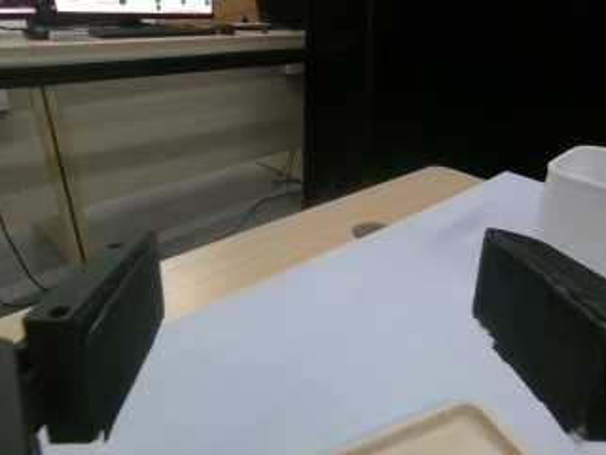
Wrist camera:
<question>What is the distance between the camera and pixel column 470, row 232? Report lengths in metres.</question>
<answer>It's about 0.415 metres away.</answer>
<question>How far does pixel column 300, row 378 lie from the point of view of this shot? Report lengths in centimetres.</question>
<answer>It's about 24.5 centimetres away.</answer>
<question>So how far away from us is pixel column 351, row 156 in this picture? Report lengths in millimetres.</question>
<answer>Looks like 1449 millimetres.</answer>
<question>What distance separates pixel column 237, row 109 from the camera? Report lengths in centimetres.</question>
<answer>Estimated at 156.3 centimetres.</answer>
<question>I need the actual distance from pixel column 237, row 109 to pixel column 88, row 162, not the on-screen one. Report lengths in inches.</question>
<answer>Just about 23.0 inches.</answer>
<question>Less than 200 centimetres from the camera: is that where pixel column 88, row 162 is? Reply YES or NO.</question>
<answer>YES.</answer>
